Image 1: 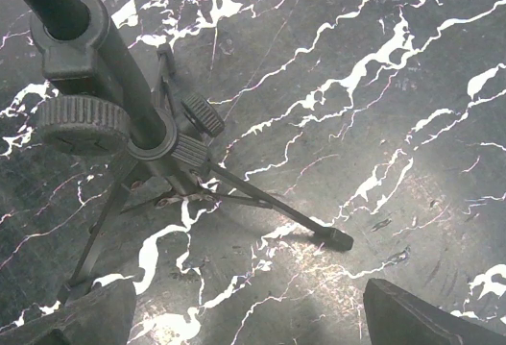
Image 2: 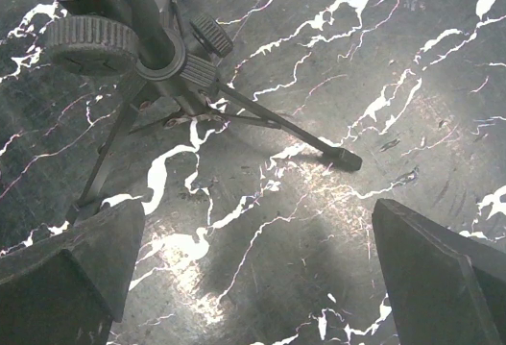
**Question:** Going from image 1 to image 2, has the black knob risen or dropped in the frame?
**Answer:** risen

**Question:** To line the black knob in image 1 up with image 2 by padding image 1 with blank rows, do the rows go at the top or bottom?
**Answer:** bottom

